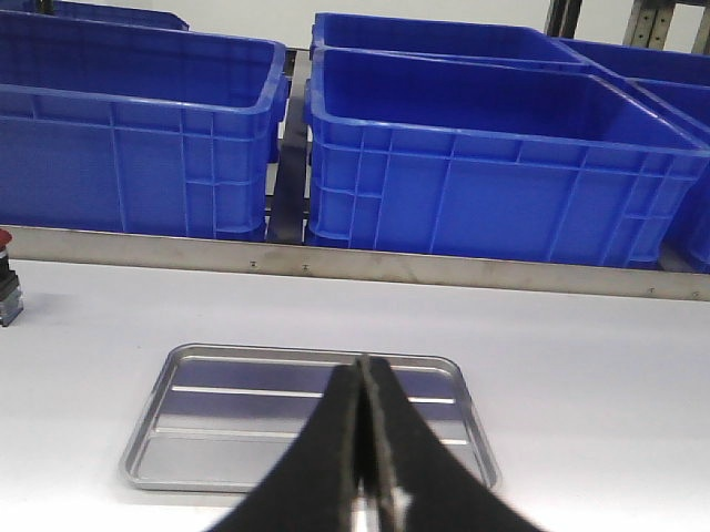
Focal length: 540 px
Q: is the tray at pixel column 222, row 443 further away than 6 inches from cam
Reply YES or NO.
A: YES
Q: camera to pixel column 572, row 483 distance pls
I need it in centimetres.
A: about 35.8 centimetres
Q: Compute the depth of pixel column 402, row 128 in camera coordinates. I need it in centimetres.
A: about 49.0 centimetres
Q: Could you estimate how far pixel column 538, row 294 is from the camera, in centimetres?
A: about 58.1 centimetres
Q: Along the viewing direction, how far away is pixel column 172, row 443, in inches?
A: about 13.7 inches
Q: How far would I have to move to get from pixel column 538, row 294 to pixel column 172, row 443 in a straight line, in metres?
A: about 0.396 metres
